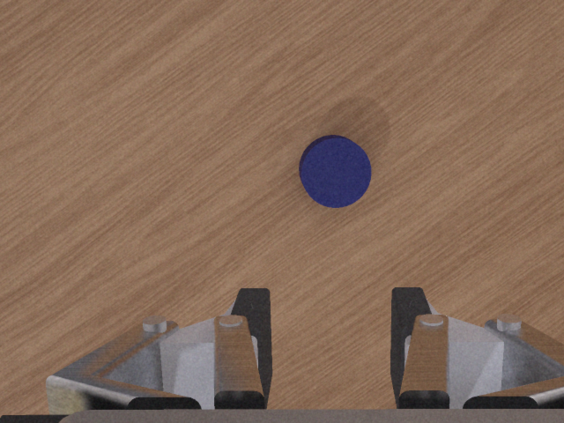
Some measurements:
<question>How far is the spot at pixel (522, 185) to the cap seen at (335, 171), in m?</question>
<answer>Approximately 0.12 m</answer>
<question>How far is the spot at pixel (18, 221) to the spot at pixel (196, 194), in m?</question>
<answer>Approximately 0.10 m</answer>
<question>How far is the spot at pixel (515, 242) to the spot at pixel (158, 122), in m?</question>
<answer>Approximately 0.22 m</answer>
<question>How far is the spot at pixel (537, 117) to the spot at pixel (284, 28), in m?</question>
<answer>Approximately 0.15 m</answer>
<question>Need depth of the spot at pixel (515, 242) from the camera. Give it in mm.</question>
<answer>Approximately 395 mm</answer>
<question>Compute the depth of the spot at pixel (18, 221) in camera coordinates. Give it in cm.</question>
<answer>Approximately 37 cm</answer>
